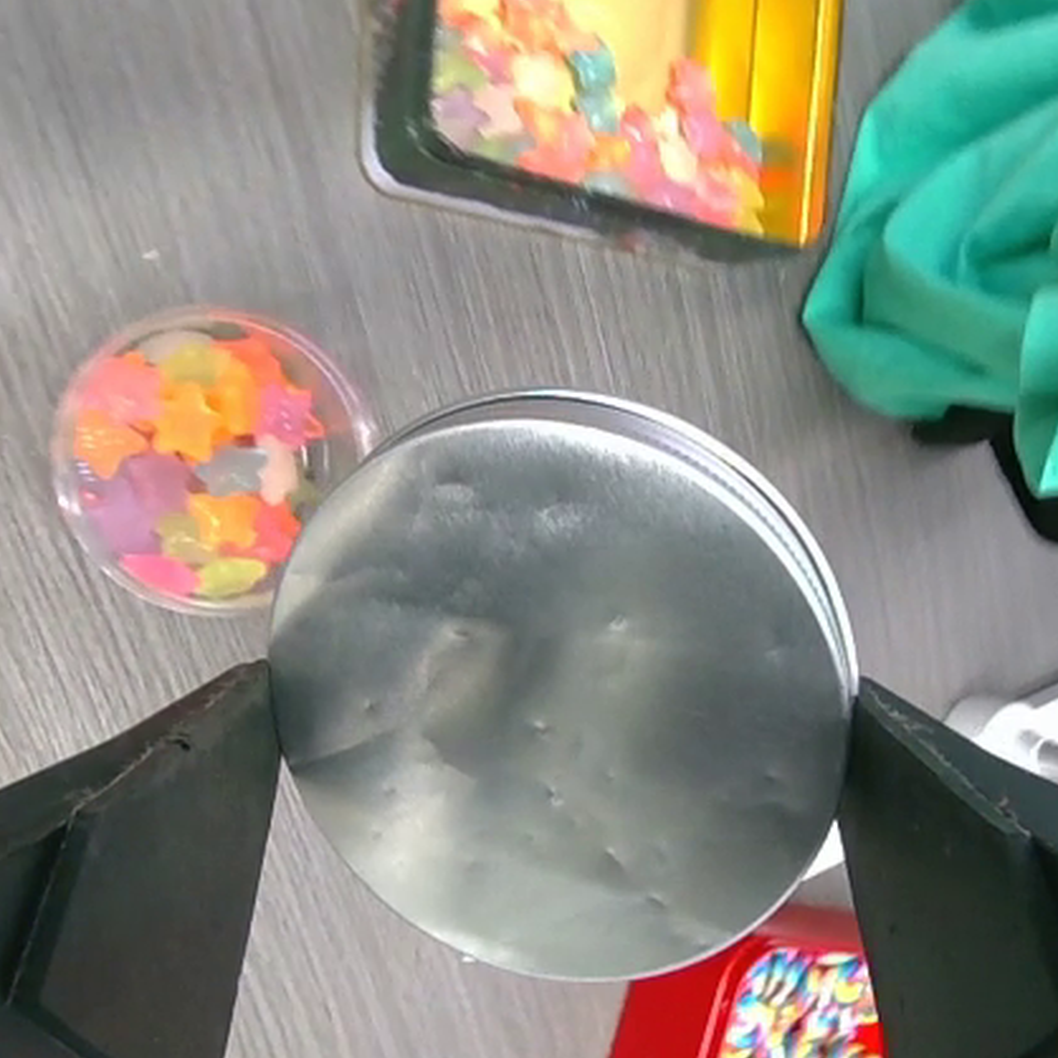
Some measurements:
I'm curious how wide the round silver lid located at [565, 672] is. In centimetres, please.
about 7.9 centimetres

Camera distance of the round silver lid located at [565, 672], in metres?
about 0.130 metres

